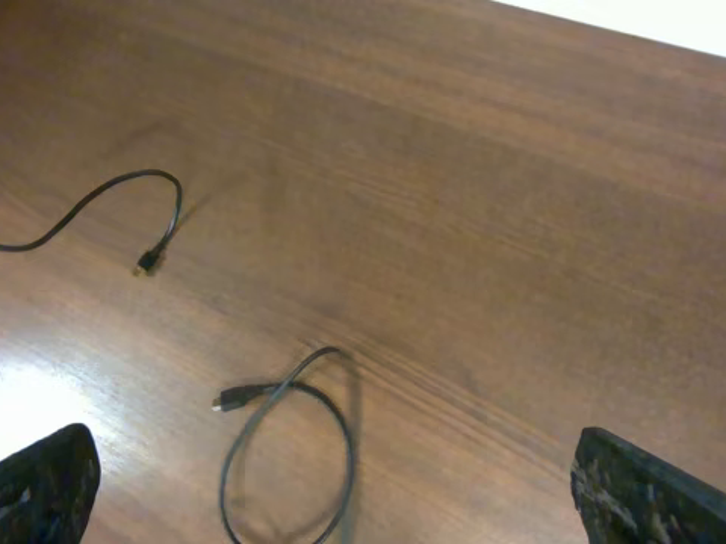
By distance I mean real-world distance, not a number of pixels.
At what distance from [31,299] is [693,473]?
2.271ft

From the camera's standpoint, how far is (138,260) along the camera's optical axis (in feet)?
1.776

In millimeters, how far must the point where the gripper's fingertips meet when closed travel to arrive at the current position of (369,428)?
387

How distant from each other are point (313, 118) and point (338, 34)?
0.352 ft

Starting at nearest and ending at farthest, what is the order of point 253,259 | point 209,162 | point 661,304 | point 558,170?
point 661,304 → point 558,170 → point 253,259 → point 209,162

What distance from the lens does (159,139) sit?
57.2 cm

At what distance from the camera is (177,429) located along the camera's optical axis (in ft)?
1.625

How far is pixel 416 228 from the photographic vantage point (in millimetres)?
496

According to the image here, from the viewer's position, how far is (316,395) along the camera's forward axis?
47.9cm

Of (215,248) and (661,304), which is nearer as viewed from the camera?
(661,304)

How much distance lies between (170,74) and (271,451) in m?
0.457

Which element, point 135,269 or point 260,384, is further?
point 135,269

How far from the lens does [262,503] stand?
46.6cm

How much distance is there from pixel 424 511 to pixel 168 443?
26.3 centimetres

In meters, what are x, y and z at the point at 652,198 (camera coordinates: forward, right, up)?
(0.465, 0.267, 0.068)

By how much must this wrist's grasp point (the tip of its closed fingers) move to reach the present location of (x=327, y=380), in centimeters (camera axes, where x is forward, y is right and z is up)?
(38.5, -3.0, -7.1)

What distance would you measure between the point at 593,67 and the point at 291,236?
13.78 inches

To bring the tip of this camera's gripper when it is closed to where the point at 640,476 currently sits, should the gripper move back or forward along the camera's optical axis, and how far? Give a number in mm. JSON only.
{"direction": "back", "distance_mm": 18}

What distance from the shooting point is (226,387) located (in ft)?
1.627

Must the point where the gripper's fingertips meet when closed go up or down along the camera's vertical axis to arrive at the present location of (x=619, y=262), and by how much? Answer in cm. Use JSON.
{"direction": "up", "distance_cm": 4.4}

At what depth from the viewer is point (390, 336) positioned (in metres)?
0.479

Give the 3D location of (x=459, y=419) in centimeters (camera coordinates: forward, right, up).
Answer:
(45.3, 8.7, -13.5)

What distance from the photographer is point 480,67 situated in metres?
0.521

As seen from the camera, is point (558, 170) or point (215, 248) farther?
point (215, 248)

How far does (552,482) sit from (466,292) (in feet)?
0.593

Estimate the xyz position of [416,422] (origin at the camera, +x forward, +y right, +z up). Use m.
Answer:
(0.459, 0.049, -0.140)

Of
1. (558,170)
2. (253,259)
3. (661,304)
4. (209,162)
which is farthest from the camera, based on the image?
(209,162)
